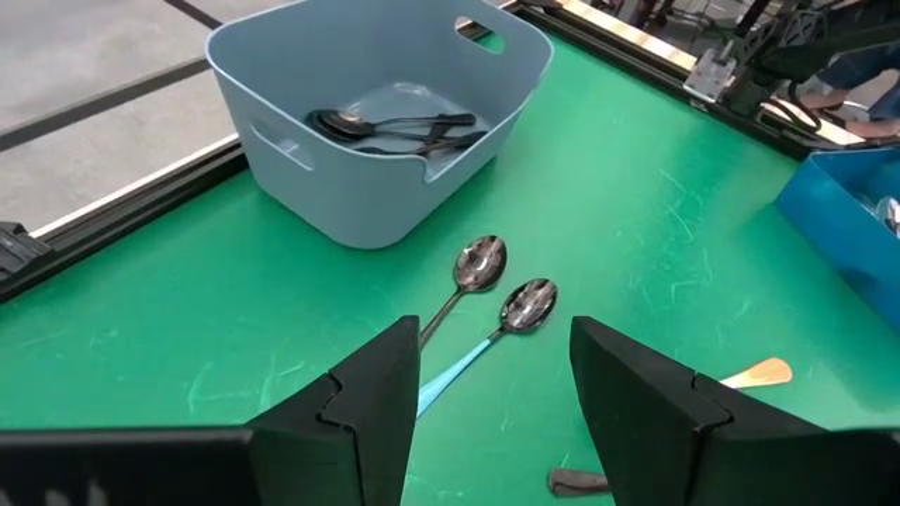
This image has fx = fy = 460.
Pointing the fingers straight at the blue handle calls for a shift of 26 millimeters to the left and 136 millimeters down.
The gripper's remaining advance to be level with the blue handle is 166 millimeters.
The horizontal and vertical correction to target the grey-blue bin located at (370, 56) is 98 millimeters to the left and 90 millimeters up.
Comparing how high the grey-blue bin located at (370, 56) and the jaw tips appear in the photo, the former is higher.
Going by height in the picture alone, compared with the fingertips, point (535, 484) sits lower.
